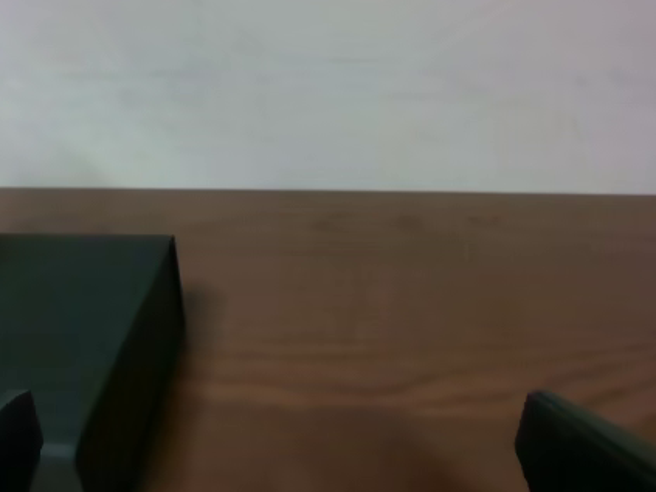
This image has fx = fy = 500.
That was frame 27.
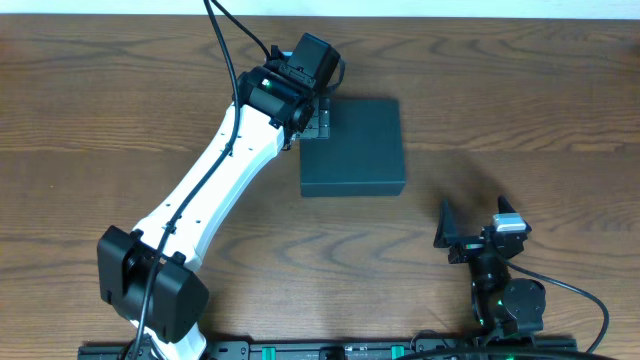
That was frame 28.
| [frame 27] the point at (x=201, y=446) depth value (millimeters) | 291 |
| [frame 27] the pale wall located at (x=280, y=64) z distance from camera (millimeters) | 549 |
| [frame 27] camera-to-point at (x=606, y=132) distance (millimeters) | 592 |
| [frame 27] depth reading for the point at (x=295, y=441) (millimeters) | 299 |
